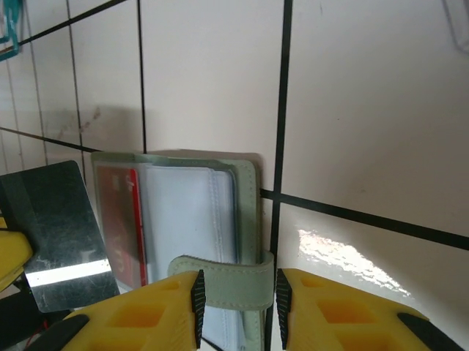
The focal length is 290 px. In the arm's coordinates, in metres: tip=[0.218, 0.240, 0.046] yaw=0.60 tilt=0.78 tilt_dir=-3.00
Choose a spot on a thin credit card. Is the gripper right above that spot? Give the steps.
Thin credit card: at (118, 183)
Going straight down, the gripper lands at: (299, 250)
Gap right in the picture ≈ -0.129 m
Gap up in the picture ≈ 0.018 m
Picture right, in the arm's axes = (cos(yaw), sin(yaw)) = (cos(0.60), sin(0.60)) = (0.825, 0.565)
Picture up, in the arm's axes = (-sin(yaw), cos(yaw)) = (-0.565, 0.825)
Move = gap right * picture right + gap up * picture up = -0.129 * (0.825, 0.565) + 0.018 * (-0.565, 0.825) = (-0.117, -0.058) m
Target = tip + move = (0.218, 0.240) + (-0.117, -0.058) = (0.101, 0.182) m
Distance to move = sqrt((-0.117)^2 + (-0.058)^2) = 0.131 m
Lined up (within 0.02 m)? 0.131 >= 0.02, so no
